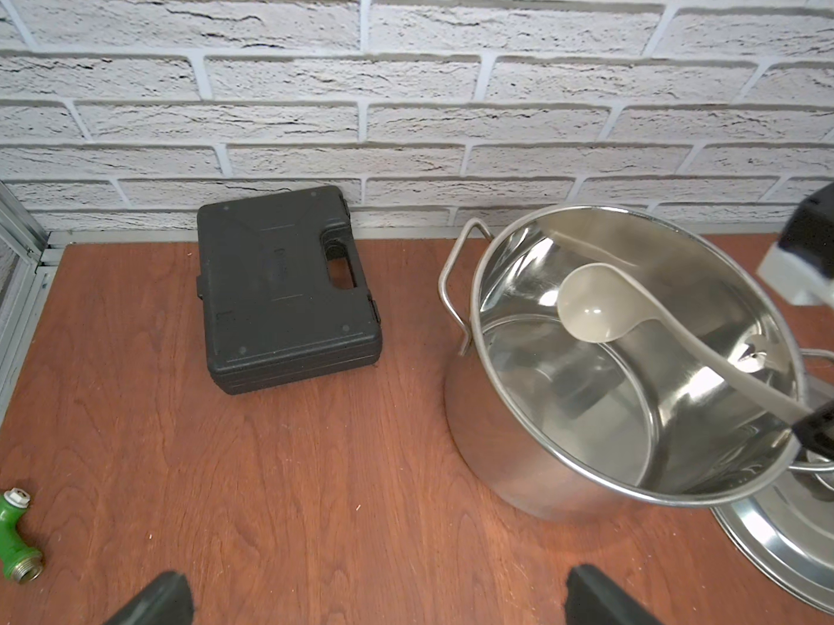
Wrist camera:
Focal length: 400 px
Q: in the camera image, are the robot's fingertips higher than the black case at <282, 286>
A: No.
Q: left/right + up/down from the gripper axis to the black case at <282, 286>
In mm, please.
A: 111 mm left, 49 mm down.
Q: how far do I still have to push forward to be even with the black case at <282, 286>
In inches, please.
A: 14.6 in.
